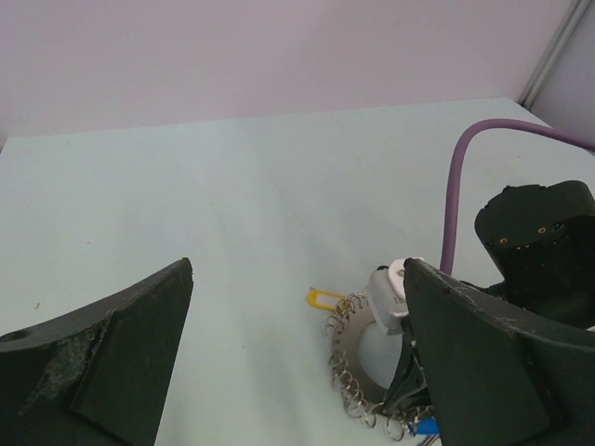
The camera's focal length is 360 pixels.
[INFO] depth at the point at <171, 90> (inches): 25.9
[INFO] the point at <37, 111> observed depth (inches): 24.1
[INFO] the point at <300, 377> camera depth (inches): 14.9
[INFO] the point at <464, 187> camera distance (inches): 25.2
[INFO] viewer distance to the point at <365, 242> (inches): 20.7
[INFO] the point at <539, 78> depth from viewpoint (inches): 35.5
